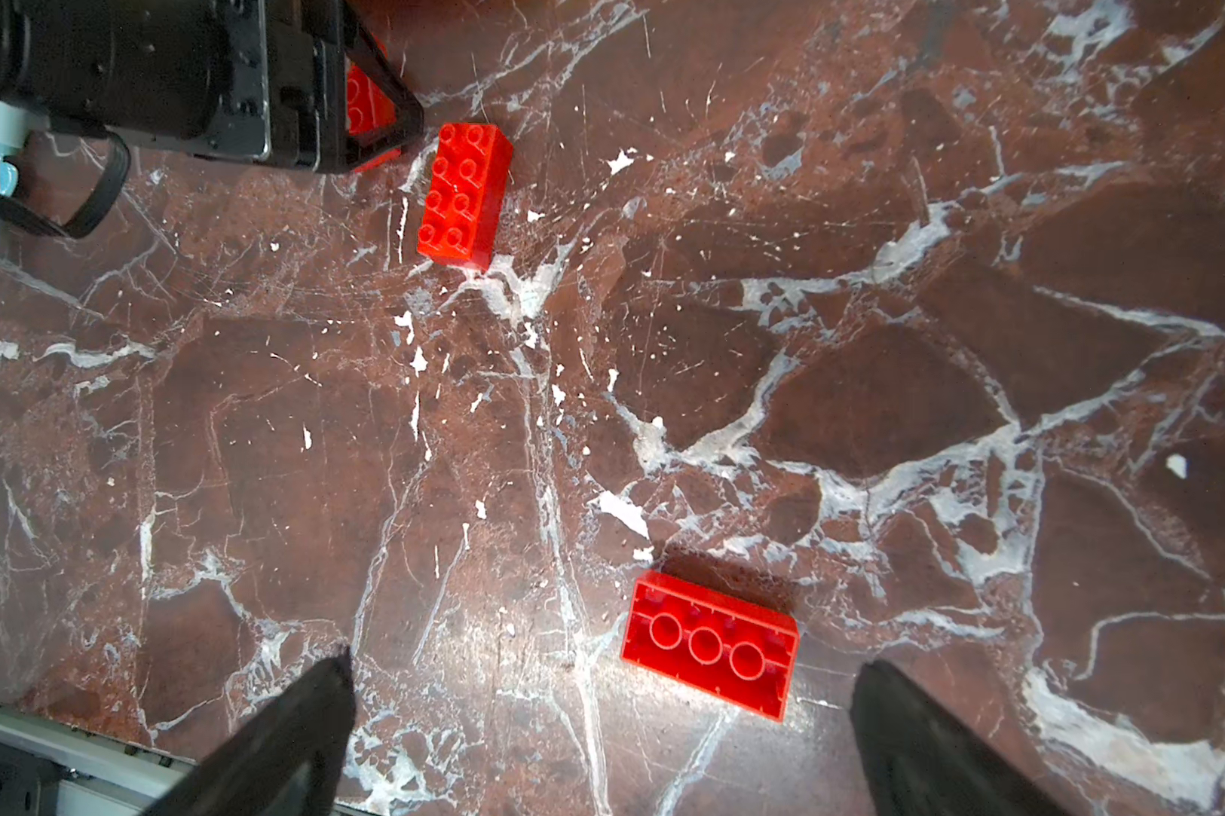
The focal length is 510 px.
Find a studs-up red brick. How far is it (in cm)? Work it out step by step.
Position in the image: (467, 196)
Opposite edges: (429, 186), (502, 201)
Size in pixels = sqrt((502 - 429)**2 + (201 - 186)**2) = 75 px
Actual size ~ 3.6 cm
Depth = focal length * actual size / size in pixels = 510 * 3.6 / 75 = 24.5 cm
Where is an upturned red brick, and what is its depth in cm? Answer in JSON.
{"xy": [710, 646], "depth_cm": 20.3}
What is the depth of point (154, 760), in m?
0.312
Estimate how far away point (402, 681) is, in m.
0.263
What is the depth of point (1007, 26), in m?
0.206
